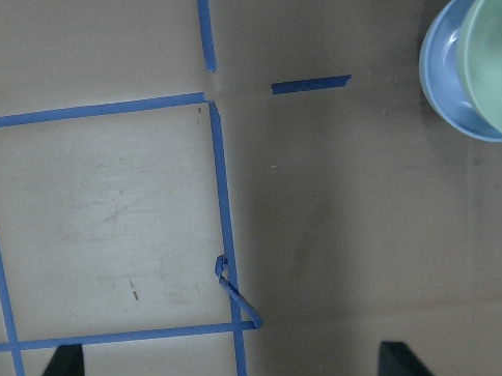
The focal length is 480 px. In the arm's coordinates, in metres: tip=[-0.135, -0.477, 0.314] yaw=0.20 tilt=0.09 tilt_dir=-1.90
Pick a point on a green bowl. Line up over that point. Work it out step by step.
Green bowl: pixel (492, 38)
Where the gripper would land: (224, 174)
Offset right in the picture ≈ 0.226 m
Offset up in the picture ≈ 0.124 m
Picture right, in the arm's axes = (cos(yaw), sin(yaw)) = (cos(0.20), sin(0.20)) = (0.980, 0.199)
Picture up, in the arm's axes = (-sin(yaw), cos(yaw)) = (-0.199, 0.980)
Move = offset right · picture right + offset up · picture up = 0.226 · (0.980, 0.199) + 0.124 · (-0.199, 0.980) = (0.197, 0.166) m
Goal = tip + move = (-0.135, -0.477) + (0.197, 0.166) = (0.062, -0.311) m
Length of the move = √(0.197² + 0.166²) = 0.258 m
Lined up already (within 0.02 m)? 0.258 ≥ 0.02, so no
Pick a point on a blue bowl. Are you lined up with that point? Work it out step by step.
Blue bowl: pixel (439, 76)
Where the gripper would land: (224, 174)
Offset right in the picture ≈ 0.183 m
Offset up in the picture ≈ 0.093 m
Picture right, in the arm's axes = (cos(yaw), sin(yaw)) = (cos(0.20), sin(0.20)) = (0.980, 0.199)
Picture up, in the arm's axes = (-sin(yaw), cos(yaw)) = (-0.199, 0.980)
Move = offset right · picture right + offset up · picture up = 0.183 · (0.980, 0.199) + 0.093 · (-0.199, 0.980) = (0.161, 0.128) m
Goal = tip + move = (-0.135, -0.477) + (0.161, 0.128) = (0.026, -0.349) m
Length of the move = √(0.161² + 0.128²) = 0.206 m
Lined up (within 0.02 m)? 0.206 ≥ 0.02, so no
